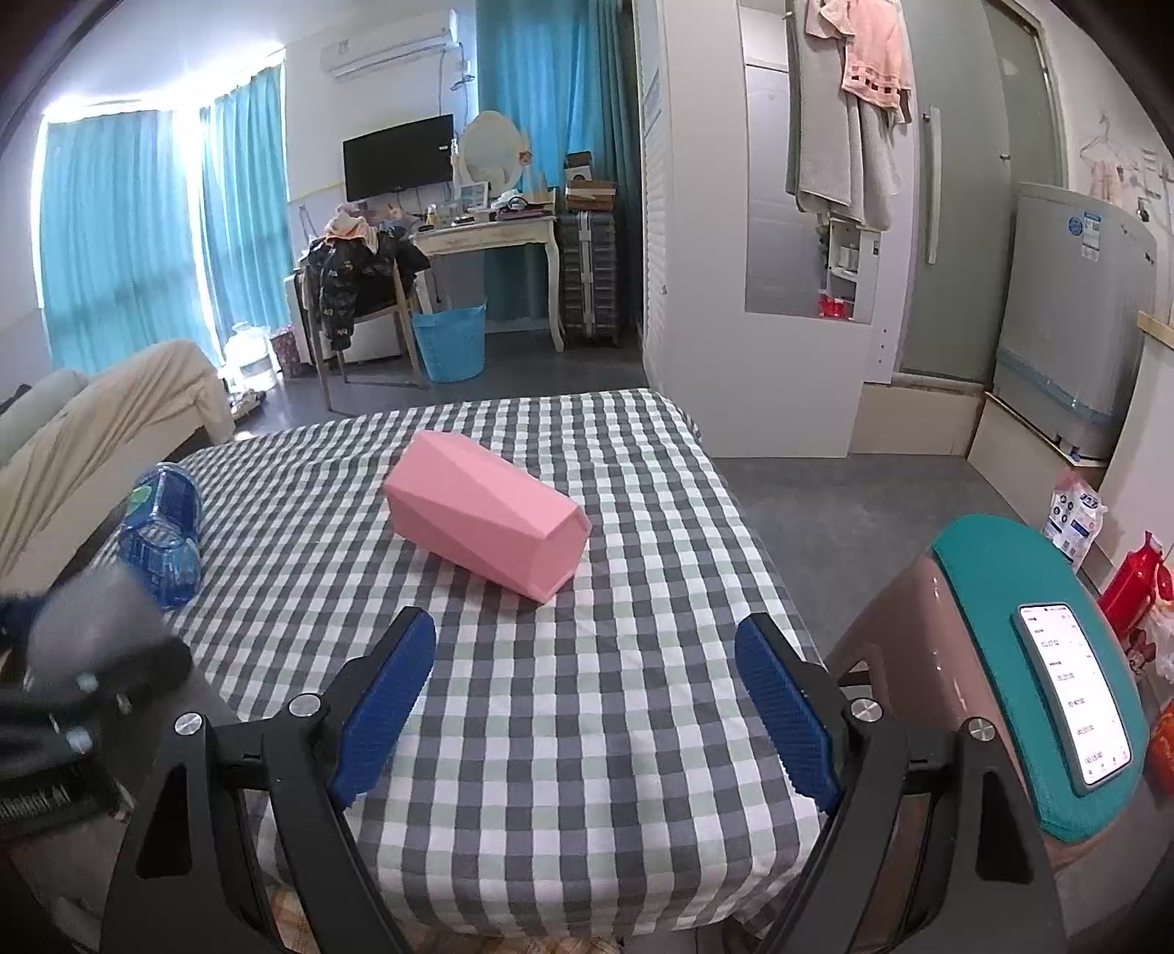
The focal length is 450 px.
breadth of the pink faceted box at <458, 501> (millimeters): 56
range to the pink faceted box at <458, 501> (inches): 8.3
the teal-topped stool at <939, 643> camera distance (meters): 0.236
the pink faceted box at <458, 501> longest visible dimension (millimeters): 109
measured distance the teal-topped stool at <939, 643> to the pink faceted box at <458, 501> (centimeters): 32.9
